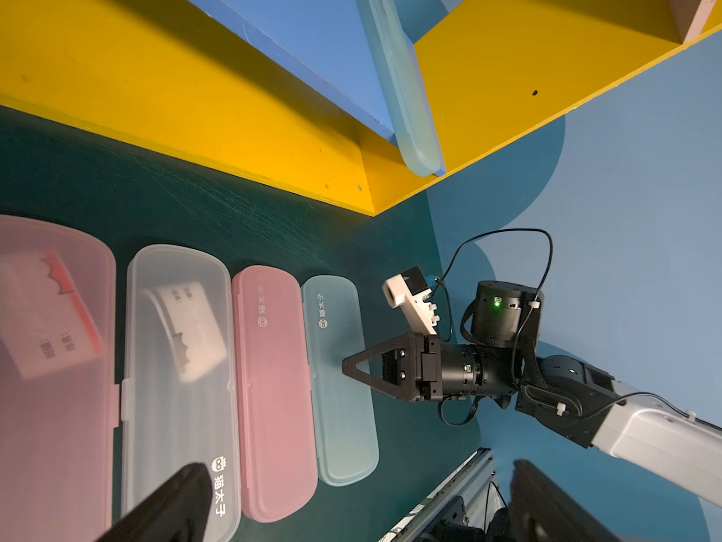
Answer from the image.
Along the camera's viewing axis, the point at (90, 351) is 18.8 centimetres out.
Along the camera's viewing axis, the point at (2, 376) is 15.7 centimetres out.
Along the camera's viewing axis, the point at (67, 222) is 21.2 centimetres out.
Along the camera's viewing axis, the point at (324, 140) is 46.6 centimetres out.
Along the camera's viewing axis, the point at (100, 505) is 17.0 centimetres out.
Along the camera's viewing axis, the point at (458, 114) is 45.0 centimetres out.
